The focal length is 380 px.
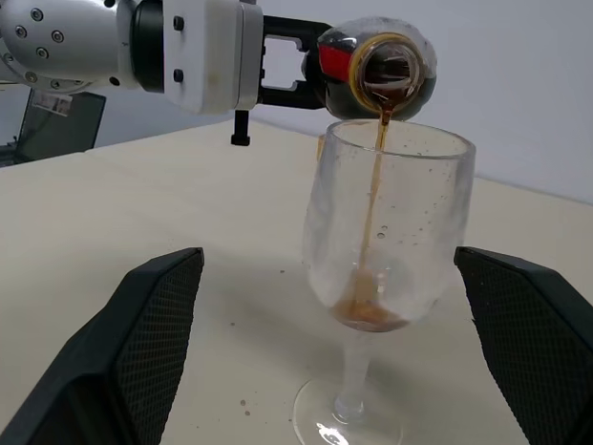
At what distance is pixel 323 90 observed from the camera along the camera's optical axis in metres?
0.202

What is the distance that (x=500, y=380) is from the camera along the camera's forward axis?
0.267 ft

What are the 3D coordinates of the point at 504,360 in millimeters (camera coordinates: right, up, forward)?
(45, -30, 80)

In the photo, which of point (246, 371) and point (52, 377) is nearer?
point (52, 377)

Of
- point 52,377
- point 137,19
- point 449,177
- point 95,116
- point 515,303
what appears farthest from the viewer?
point 95,116

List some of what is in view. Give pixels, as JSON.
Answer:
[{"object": "wine glass", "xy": [386, 224]}]

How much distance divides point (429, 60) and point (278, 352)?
208 mm

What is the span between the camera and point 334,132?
0.506 ft

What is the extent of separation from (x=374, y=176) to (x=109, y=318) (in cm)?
10.6

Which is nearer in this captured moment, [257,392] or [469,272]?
[469,272]

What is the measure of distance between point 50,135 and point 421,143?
3.220ft

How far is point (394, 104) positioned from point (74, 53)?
16.8 cm

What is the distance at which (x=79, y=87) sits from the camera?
21.4 centimetres

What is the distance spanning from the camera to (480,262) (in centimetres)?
9.2

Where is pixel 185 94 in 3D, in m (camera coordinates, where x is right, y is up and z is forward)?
(-0.053, 0.061, 0.177)

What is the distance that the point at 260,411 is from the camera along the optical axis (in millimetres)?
228

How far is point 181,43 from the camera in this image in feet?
0.552

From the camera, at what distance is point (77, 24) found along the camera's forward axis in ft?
0.622
